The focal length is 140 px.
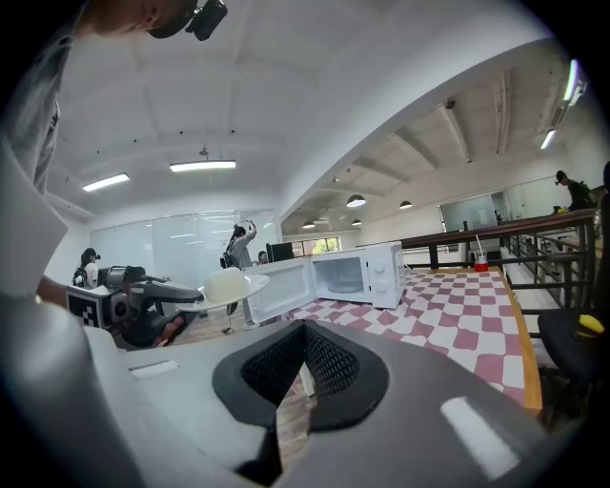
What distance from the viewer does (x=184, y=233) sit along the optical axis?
288.1 centimetres

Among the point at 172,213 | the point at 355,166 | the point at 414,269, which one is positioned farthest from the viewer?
the point at 355,166

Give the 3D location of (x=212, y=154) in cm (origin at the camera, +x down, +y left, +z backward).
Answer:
(-215.0, 216.6, -268.7)

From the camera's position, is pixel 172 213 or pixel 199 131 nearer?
pixel 199 131

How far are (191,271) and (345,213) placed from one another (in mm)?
5796

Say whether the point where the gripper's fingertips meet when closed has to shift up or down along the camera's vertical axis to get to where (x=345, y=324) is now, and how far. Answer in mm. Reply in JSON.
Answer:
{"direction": "down", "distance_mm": 226}

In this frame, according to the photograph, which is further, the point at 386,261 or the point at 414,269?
the point at 414,269

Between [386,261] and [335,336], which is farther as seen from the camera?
[386,261]

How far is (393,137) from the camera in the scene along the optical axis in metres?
2.881

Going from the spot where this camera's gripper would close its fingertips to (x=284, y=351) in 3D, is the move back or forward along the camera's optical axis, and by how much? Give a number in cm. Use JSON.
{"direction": "back", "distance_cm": 2.6}

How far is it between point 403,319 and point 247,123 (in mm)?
3739

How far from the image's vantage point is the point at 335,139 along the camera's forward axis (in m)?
1.723

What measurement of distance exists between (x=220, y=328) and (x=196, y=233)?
2272 mm

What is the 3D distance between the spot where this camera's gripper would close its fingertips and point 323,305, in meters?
0.655

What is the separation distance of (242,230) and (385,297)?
2.064 meters

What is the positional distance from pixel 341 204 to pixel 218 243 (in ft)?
15.796

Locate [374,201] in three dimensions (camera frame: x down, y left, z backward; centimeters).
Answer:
(-198.6, -302.5, -580.8)

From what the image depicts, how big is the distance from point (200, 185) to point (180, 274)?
89.78 inches

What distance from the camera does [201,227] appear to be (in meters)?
3.076

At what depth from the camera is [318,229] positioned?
585.9cm

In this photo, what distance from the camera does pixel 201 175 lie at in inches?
120.95

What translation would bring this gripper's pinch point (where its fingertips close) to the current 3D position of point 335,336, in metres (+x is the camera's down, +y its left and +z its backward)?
(0.003, -0.026, 0.026)

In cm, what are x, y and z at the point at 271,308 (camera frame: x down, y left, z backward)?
(28.4, 15.6, -62.8)

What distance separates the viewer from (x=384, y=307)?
506 mm

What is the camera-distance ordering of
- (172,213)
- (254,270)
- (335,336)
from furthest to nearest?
(172,213) → (254,270) → (335,336)

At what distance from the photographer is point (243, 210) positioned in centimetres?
354.1

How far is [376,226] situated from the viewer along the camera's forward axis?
5823 mm
